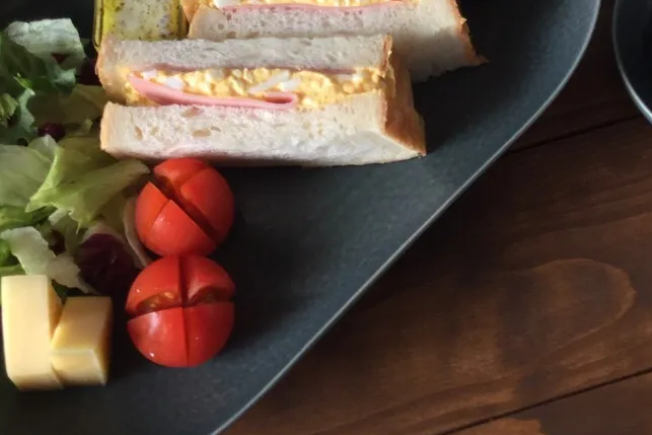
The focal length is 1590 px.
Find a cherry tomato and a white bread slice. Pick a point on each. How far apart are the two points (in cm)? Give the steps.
Cherry tomato: pixel (180, 310), depth ~ 51.0 cm
White bread slice: pixel (265, 128), depth ~ 53.9 cm
Offset in the image plane ~ 6.3 cm
Depth offset = 53.9 - 51.0 = 2.9 cm
Straight-line distance = sqrt(offset in the image plane**2 + depth offset**2) = sqrt(6.3**2 + 2.9**2) = 6.9 cm
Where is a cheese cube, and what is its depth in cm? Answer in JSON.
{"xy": [29, 330], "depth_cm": 51.1}
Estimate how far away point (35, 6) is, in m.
0.575
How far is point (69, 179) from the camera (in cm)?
54.2
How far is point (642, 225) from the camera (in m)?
0.545
